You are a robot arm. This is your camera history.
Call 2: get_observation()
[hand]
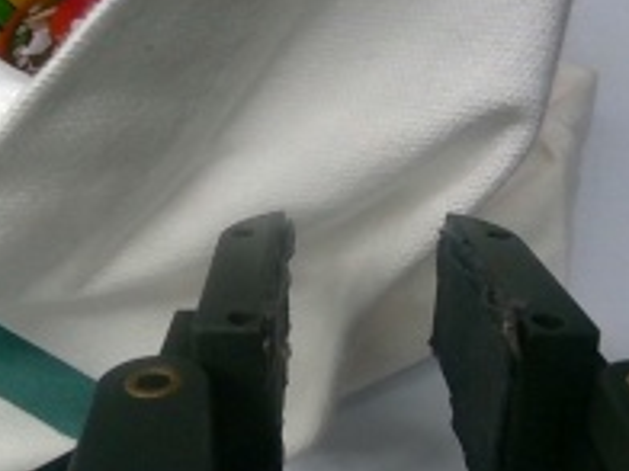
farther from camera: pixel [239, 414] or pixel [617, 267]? pixel [617, 267]
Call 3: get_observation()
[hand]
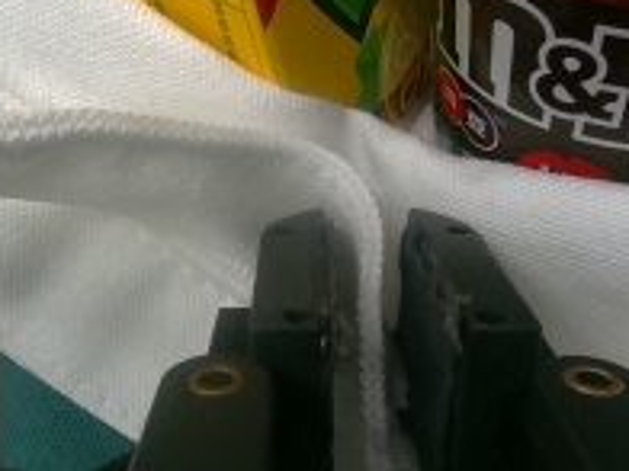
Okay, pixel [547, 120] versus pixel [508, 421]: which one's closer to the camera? pixel [508, 421]
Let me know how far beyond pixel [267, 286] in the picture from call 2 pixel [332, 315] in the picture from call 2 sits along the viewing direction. approximately 66 mm
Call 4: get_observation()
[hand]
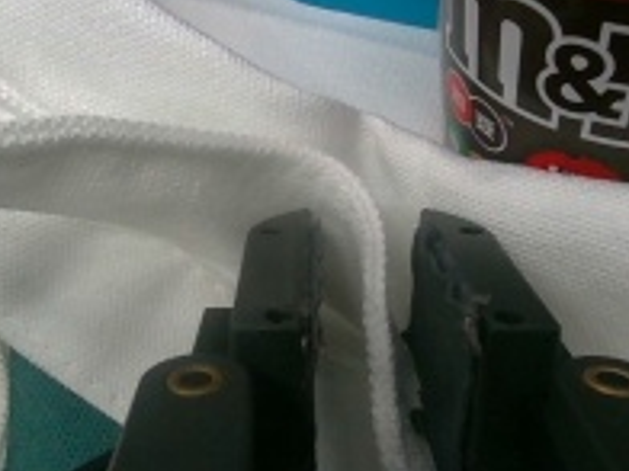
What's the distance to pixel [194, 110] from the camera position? approximately 90 mm
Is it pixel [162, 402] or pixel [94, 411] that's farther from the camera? pixel [94, 411]
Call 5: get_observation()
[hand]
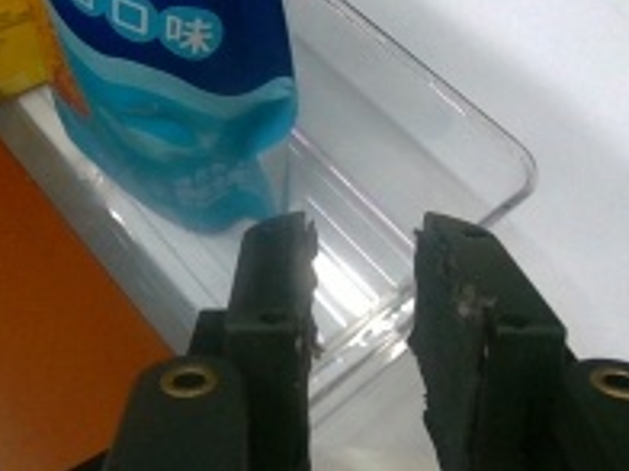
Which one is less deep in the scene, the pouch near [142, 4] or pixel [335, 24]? the pouch near [142, 4]
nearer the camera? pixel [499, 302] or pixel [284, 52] pixel [499, 302]
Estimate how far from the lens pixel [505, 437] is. approximately 79 mm
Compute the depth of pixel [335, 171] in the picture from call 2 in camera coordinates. approximately 130 mm
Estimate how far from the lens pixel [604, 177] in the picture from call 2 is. approximately 208 mm
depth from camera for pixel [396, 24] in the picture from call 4 approximately 169 mm
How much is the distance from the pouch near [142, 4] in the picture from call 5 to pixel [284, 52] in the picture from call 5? approximately 36 mm
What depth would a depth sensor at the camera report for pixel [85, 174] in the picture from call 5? approximately 264 mm
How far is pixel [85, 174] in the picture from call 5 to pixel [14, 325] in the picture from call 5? approximately 107 mm
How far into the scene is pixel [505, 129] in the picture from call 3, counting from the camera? approximately 95 mm
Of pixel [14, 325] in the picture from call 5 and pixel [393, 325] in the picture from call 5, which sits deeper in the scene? pixel [393, 325] in the picture from call 5
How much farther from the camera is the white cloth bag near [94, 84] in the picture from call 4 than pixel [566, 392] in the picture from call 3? 22 mm
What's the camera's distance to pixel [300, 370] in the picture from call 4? approximately 71 mm
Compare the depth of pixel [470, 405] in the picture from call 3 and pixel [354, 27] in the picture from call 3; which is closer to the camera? pixel [470, 405] in the picture from call 3
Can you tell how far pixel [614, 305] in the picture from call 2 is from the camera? approximately 184 mm
